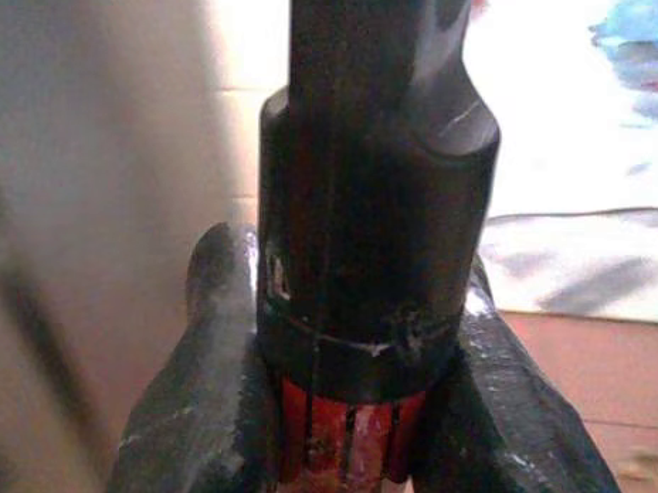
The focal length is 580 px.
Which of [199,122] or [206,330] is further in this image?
[199,122]

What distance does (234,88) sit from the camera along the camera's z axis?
1061 mm

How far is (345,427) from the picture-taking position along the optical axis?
0.223 feet

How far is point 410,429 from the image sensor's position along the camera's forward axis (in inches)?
2.77

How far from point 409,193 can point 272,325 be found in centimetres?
2.2

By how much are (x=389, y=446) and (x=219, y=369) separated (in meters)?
0.024

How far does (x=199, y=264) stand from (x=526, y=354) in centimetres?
4.6

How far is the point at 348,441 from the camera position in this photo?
2.73 inches

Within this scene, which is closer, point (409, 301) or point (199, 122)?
point (409, 301)

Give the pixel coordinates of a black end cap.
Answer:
(376,170)

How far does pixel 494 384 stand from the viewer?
6.4 centimetres

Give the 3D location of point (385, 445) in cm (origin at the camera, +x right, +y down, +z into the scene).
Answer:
(0.7, 2.4, 7.1)

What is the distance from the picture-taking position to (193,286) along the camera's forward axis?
3.20 inches

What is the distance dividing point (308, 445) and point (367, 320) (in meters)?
0.021

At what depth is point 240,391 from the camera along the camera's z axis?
0.061 m

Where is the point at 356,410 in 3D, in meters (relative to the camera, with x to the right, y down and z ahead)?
(0.003, 0.019, 0.066)

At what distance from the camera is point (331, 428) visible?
0.068 m
